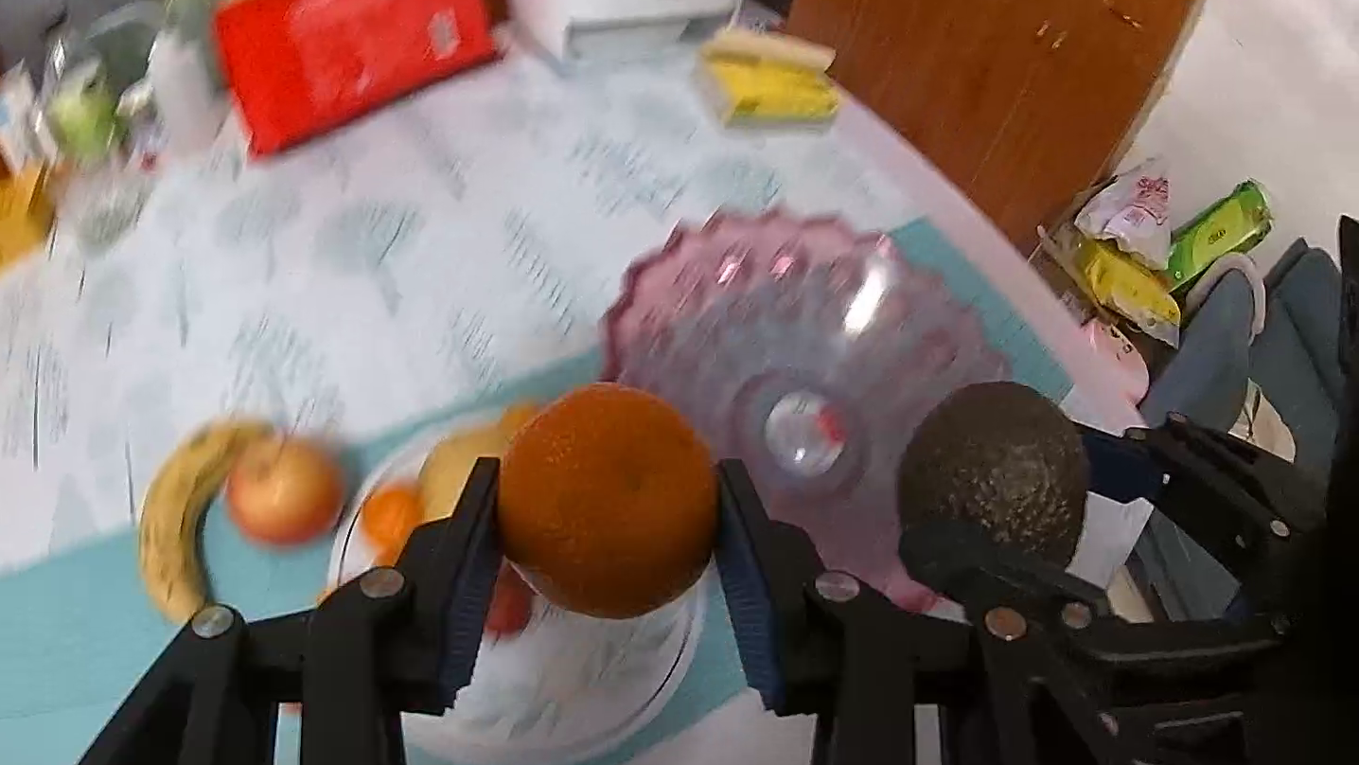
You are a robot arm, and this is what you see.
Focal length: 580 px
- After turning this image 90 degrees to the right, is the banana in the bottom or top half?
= top
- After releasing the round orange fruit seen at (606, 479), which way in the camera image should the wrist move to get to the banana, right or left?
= left
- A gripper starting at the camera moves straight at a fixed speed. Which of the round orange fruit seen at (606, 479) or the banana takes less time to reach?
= the round orange fruit
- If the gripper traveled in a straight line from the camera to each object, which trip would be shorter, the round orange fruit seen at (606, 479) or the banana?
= the round orange fruit
